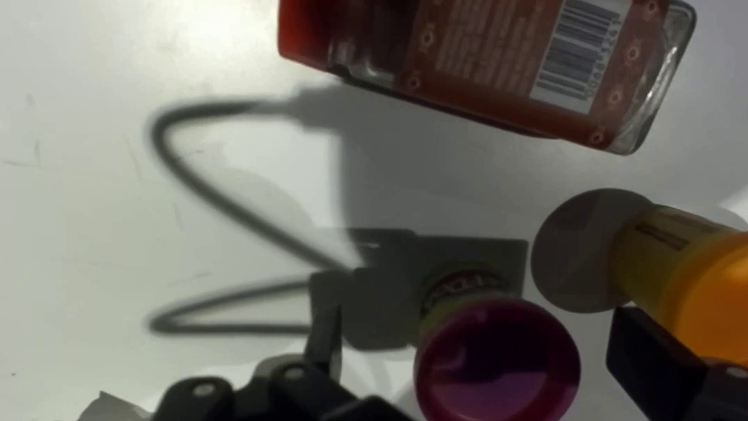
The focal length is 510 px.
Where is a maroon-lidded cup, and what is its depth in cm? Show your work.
Position in the image: (499, 369)
Opposite edges: (414, 364), (580, 361)
Size in the image = √((580 - 414)² + (364 - 361)²) = 166 px
Physical size ≈ 5.3 cm
Depth = focal length · physical size / size in the image = 510 · 5.3 / 166 = 16.3 cm
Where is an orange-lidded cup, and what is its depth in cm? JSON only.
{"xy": [745, 296], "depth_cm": 15.6}
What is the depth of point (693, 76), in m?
0.179
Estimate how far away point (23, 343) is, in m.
0.207
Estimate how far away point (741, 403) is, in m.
0.103
